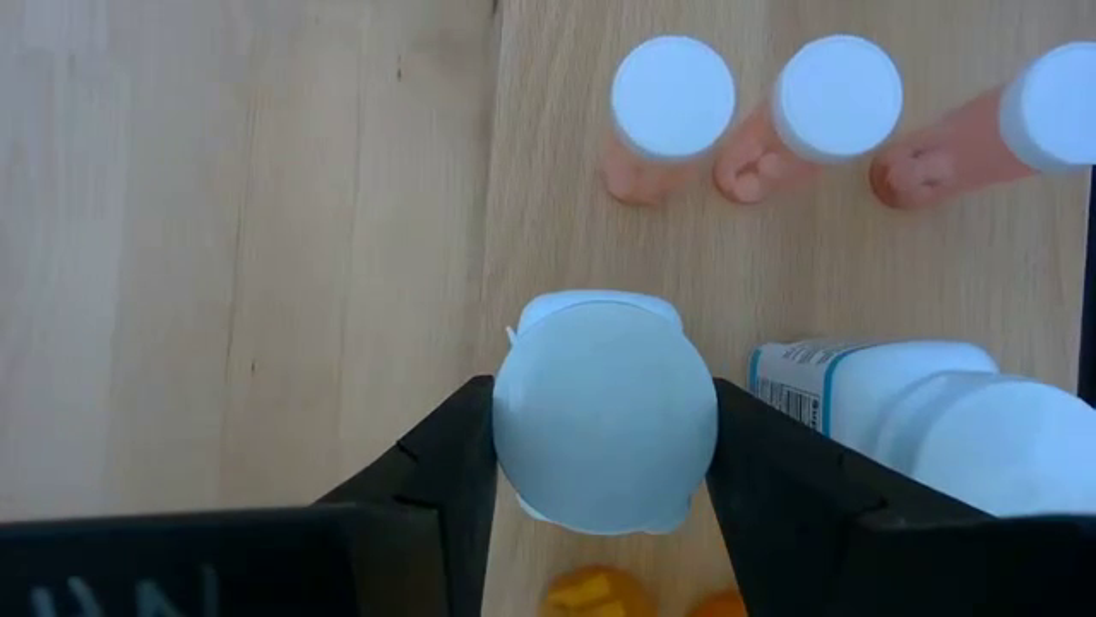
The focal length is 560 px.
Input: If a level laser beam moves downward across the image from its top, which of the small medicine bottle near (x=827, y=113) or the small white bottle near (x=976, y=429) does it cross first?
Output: the small medicine bottle
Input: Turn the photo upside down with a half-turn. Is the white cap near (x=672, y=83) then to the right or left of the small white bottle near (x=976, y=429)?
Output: right
